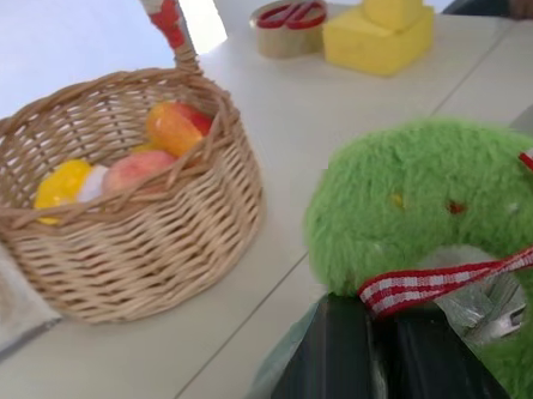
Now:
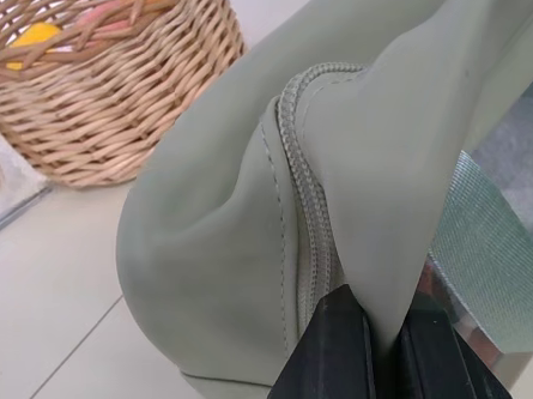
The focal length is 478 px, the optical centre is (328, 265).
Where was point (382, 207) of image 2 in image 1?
out of view
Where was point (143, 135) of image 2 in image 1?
[162, 281]
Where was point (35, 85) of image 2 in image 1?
[68, 240]
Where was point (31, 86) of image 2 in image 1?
[64, 240]
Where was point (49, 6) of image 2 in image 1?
[80, 138]
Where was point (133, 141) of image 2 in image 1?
[151, 286]
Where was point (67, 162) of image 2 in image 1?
[83, 301]
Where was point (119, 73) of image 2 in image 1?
[148, 230]
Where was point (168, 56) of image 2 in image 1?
[195, 213]
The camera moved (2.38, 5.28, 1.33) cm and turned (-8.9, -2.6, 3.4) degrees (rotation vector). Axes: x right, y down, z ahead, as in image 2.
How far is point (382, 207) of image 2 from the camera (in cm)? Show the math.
In image 1: out of view, so can't triangulate
Estimated depth ≈ 7.2 cm
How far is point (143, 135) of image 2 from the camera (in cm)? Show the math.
In image 1: (162, 281)
Lens distortion: small
Corrected for the turn = (162, 281) rotated by (8.9, 2.6, -3.4) degrees = (184, 216)
Shift in y = 216 - 135 = 81 px
Pixels from centre = 216 - 265 = -49 px
Depth = (focal length × move down - pixels from centre × move ahead) / shift = (478 × 5.28 - (-49) × 1.33) / 81 = (2523.84 - (-65.17)) / 81 = 2589.01 / 81 = 32.0 cm
